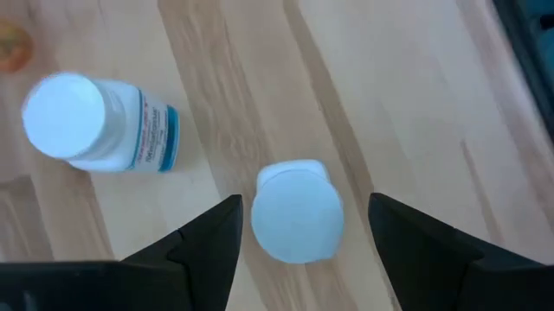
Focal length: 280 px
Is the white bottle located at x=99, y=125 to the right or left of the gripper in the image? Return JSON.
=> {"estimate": "left"}
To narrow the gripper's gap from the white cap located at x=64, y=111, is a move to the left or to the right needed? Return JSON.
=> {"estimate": "left"}
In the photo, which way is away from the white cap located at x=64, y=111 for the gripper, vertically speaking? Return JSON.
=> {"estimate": "down"}
